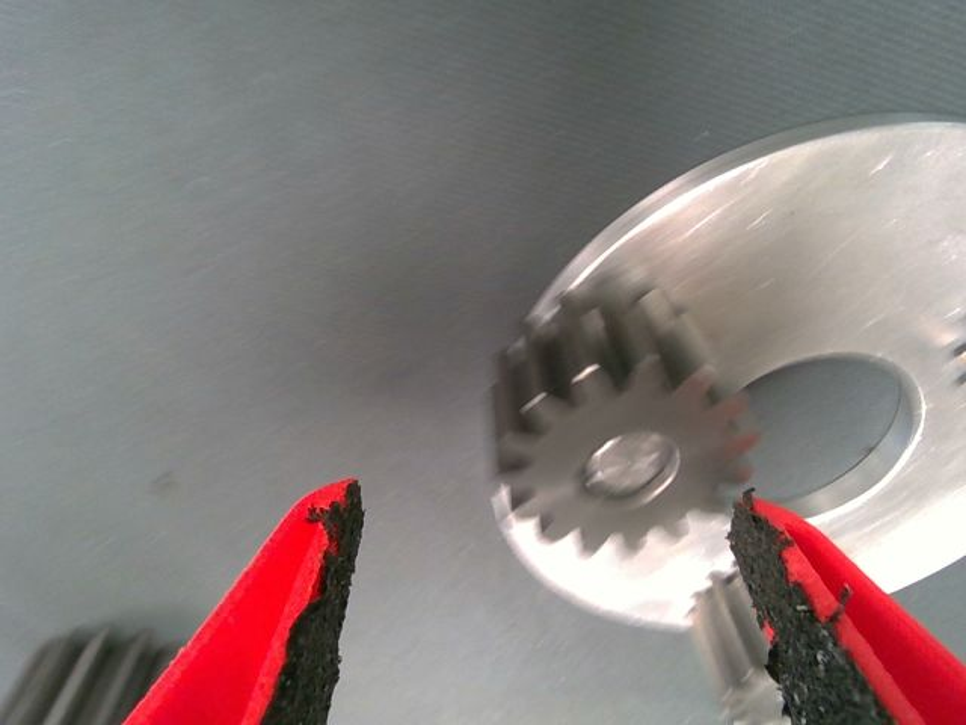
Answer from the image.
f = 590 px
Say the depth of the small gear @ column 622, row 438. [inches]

4.1 inches.

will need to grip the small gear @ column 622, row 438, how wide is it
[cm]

4.3 centimetres.

